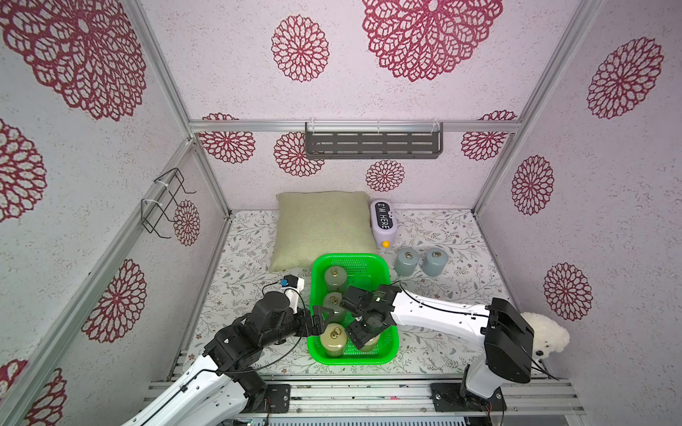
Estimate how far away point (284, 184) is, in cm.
116.9
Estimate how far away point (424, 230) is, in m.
1.170
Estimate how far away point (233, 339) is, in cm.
50.9
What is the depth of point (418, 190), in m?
1.216
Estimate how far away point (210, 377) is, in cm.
46.7
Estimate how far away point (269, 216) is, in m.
1.231
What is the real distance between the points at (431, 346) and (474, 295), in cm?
26.6
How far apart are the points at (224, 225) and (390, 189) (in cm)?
79.5
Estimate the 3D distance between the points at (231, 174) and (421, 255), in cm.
86.9
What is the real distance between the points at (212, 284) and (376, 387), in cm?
68.2
